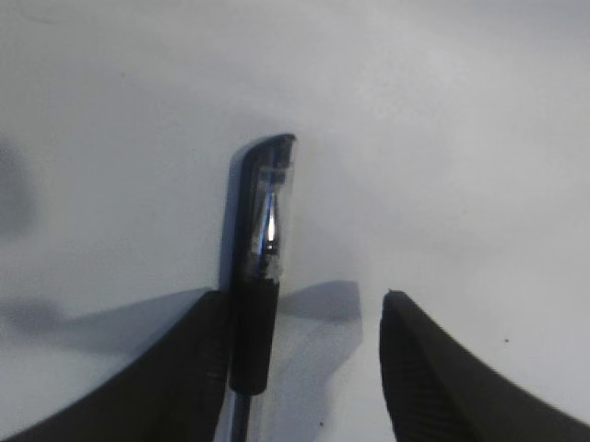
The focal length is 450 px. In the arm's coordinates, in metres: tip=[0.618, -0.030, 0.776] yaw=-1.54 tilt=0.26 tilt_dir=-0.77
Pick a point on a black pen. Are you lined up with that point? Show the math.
Black pen: pixel (267, 168)
Spot straight below the gripper: (299, 314)
Gap right in the image ≈ -0.010 m
Gap up in the image ≈ 0.041 m
Image right, in the arm's axes = (cos(yaw), sin(yaw)) = (cos(-1.54), sin(-1.54)) = (0.031, -1.000)
Image up, in the arm's axes = (-sin(yaw), cos(yaw)) = (1.000, 0.031)
Move = gap right × image right + gap up × image up = -0.010 × (0.031, -1.000) + 0.041 × (1.000, 0.031) = (0.041, 0.011) m
Target = tip + move = (0.618, -0.030) + (0.041, 0.011) = (0.659, -0.019) m
Distance to move = √(0.041² + 0.011²) = 0.042 m
Lined up (within 0.02 m)? 0.042 ≥ 0.02, so no
